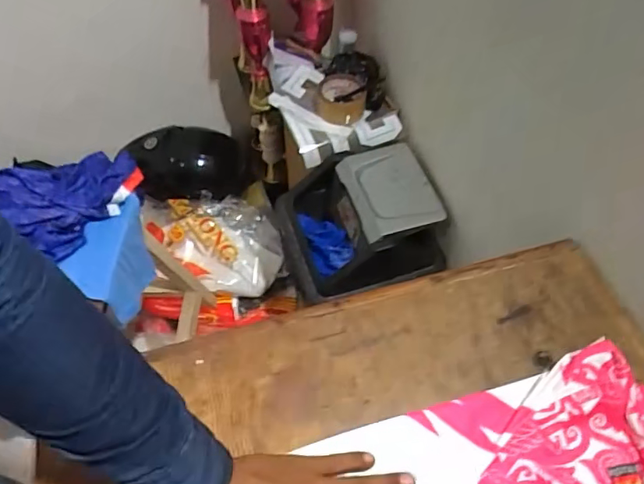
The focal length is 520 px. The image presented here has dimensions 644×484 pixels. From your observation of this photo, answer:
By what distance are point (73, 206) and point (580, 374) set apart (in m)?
0.789

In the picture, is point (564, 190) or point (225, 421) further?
point (564, 190)

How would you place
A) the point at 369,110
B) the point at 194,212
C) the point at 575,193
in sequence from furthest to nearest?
the point at 194,212
the point at 369,110
the point at 575,193

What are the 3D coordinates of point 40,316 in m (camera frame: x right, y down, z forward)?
(-0.162, 0.043, 0.299)

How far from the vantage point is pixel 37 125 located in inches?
64.81

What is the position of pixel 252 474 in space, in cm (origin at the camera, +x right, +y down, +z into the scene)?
(-5.6, 18.5, 41.5)

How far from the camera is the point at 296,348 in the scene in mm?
538

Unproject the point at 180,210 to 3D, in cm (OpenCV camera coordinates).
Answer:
(-38.7, -8.6, 142.6)

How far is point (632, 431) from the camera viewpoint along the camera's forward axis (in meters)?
0.474

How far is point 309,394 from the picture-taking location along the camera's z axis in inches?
20.36

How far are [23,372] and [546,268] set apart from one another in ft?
1.665

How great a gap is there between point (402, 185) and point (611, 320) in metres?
0.488

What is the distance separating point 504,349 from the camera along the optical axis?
534 millimetres

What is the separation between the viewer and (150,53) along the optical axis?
56.72 inches

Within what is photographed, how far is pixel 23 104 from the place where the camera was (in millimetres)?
1592

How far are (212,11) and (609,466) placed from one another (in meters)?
1.226

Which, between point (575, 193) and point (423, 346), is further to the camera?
point (575, 193)

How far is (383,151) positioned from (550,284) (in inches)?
20.29

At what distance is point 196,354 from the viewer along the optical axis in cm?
53.4

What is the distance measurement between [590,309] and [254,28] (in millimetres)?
875

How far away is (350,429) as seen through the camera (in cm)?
48.9

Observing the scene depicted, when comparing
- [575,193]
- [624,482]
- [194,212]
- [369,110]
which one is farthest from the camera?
[194,212]

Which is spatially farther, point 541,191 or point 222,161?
point 222,161
